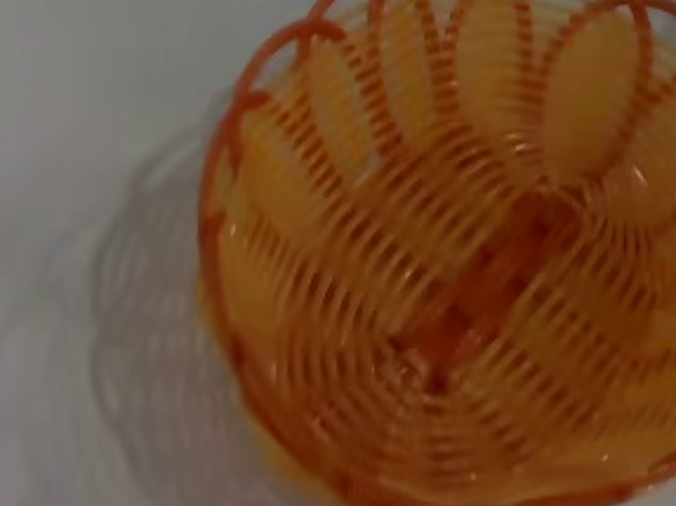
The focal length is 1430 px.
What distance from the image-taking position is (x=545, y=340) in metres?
0.334

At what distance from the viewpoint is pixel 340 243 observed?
32.9 centimetres

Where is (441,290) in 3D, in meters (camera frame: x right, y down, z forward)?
(0.024, 0.009, 0.332)

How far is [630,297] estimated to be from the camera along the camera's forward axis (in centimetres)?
34.9

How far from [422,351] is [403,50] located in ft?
0.246

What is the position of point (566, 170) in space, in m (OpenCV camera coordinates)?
(0.059, -0.021, 0.367)

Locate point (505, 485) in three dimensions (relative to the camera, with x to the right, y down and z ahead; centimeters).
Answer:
(3.5, 4.9, 29.7)

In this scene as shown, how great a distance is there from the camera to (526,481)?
0.970 ft

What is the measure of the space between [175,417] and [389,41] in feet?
0.339

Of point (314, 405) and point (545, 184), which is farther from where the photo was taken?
point (545, 184)

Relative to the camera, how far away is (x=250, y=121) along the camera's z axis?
0.305m

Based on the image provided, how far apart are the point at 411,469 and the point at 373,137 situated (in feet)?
0.282

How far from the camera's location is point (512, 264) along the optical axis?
1.127ft

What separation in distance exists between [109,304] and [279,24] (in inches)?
4.09

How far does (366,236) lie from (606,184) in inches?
2.91

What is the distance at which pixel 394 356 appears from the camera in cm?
31.8

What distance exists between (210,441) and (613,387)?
0.094 meters

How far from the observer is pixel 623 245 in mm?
359

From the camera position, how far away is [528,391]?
32.2cm
